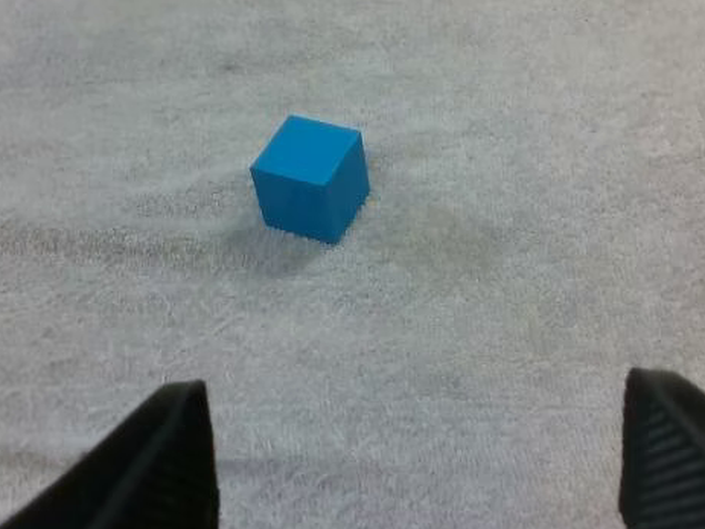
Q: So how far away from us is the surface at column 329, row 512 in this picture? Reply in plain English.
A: Along the camera's viewing axis, the surface at column 329, row 512 is 353 millimeters out.
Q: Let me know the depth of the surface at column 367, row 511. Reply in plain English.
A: From the viewpoint of this photo, the surface at column 367, row 511 is 352 millimeters away.
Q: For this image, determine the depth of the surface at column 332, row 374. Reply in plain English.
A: The surface at column 332, row 374 sits 394 millimeters from the camera.
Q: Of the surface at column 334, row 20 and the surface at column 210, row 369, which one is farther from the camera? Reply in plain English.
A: In this photo, of the surface at column 210, row 369 and the surface at column 334, row 20, the more distant one is the surface at column 334, row 20.
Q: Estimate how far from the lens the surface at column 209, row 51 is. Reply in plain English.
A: The depth of the surface at column 209, row 51 is 556 millimeters.
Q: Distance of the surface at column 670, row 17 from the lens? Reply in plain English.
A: The surface at column 670, row 17 sits 526 millimeters from the camera.
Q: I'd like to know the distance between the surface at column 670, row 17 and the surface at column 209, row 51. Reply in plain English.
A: In the real scene, the surface at column 670, row 17 and the surface at column 209, row 51 are separated by 269 millimeters, point to point.
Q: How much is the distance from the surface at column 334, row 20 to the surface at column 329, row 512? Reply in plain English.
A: A string stretched from the surface at column 334, row 20 to the surface at column 329, row 512 would measure 319 millimeters.
